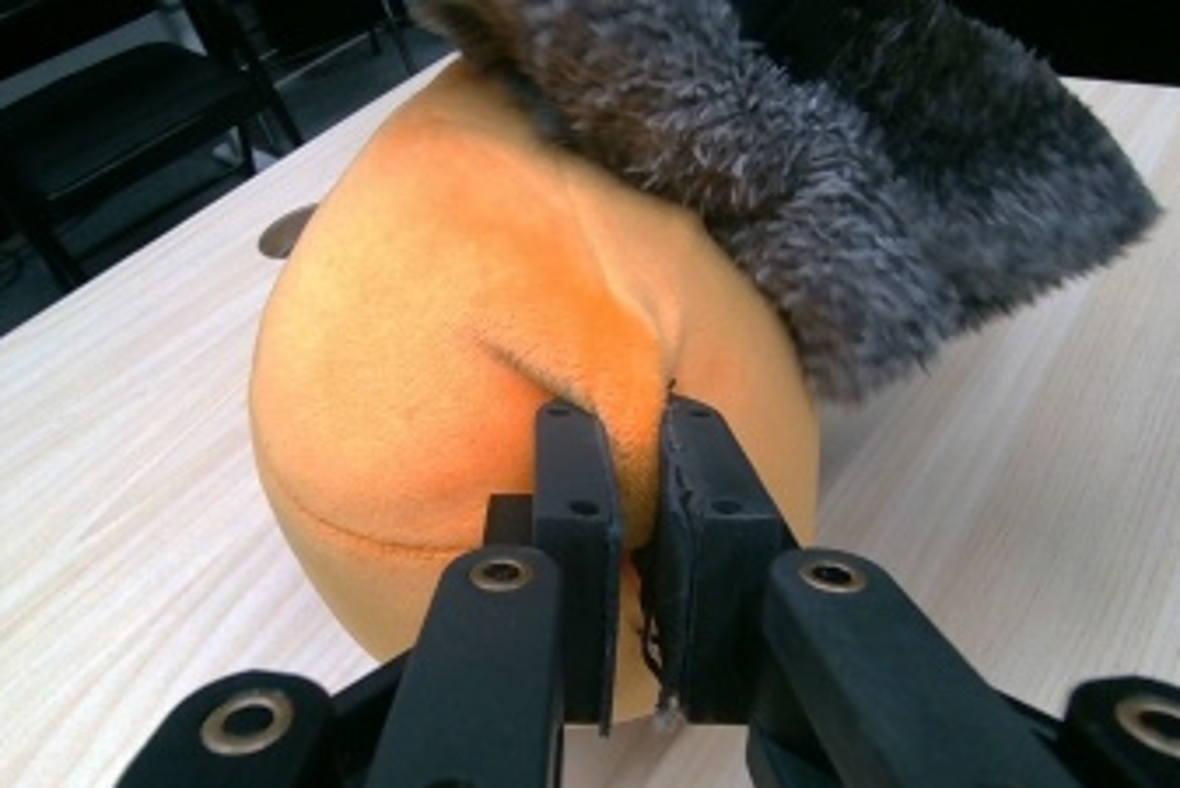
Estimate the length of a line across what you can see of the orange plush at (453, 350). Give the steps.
Actual size ~ 8.5 cm
Opposite edges: (253, 408), (737, 270)
Size in the image = sqrt((737 - 253)**2 + (408 - 270)**2) = 503 px
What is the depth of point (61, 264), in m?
1.199
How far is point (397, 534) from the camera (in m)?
0.104
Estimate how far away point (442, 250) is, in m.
0.111
